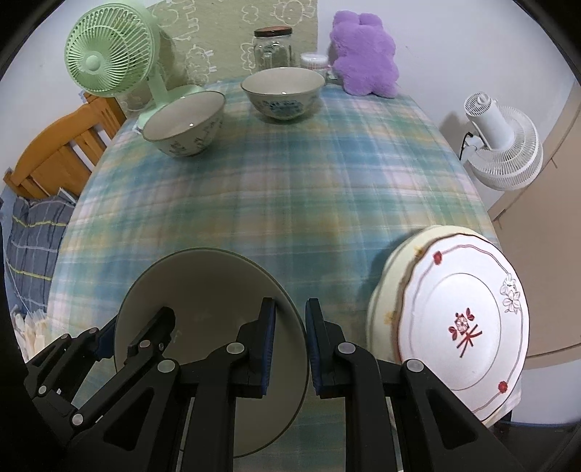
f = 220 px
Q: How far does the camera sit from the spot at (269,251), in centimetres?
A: ~22.5 cm
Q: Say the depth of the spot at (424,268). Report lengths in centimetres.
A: ~15.8 cm
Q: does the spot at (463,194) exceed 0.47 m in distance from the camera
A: Nope
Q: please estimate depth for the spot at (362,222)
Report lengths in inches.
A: ~9.3 in
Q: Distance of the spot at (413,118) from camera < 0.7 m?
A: Yep
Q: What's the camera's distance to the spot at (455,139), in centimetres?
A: ~56.8 cm
